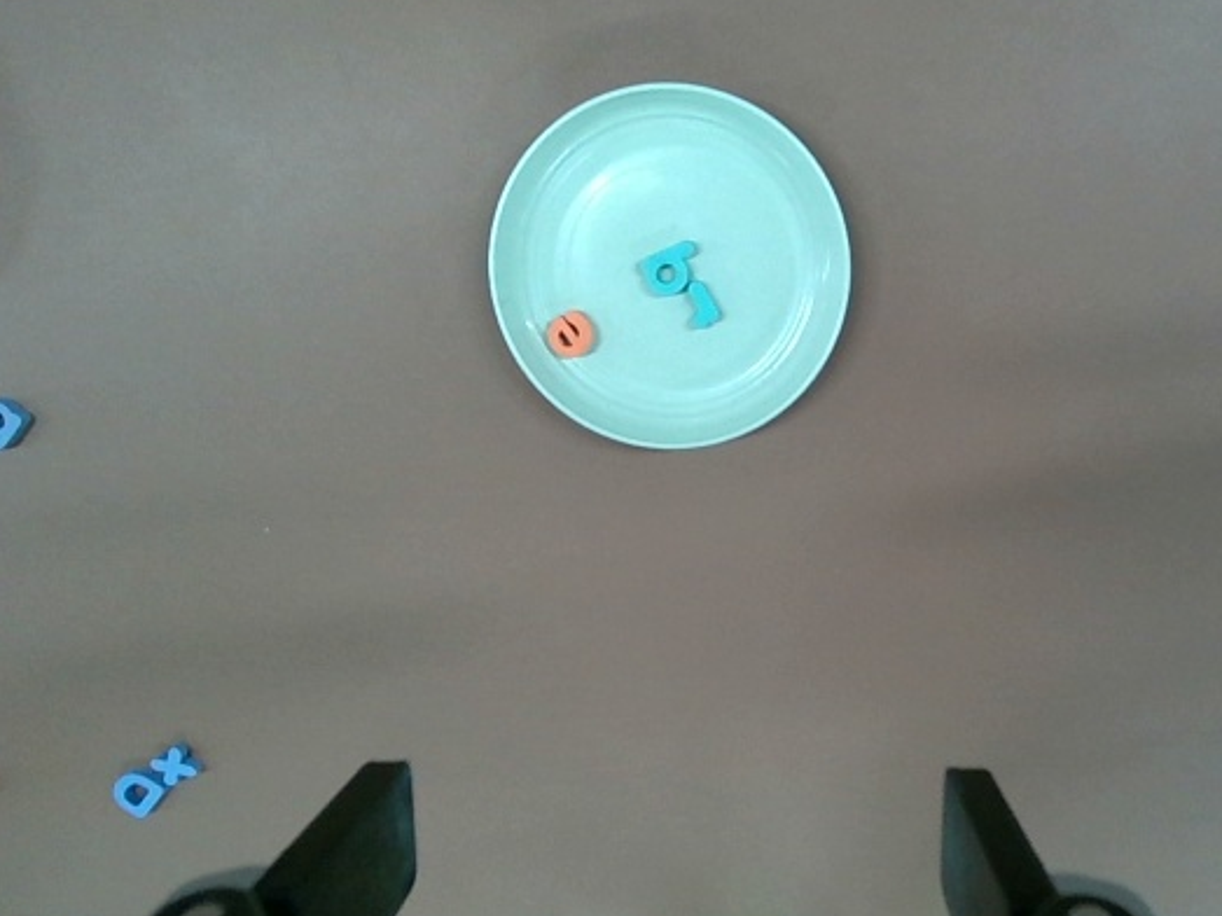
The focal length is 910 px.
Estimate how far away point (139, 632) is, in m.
0.582
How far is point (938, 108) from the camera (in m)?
0.497
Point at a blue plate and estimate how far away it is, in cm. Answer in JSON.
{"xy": [664, 211], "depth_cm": 50.8}
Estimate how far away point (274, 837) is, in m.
0.626
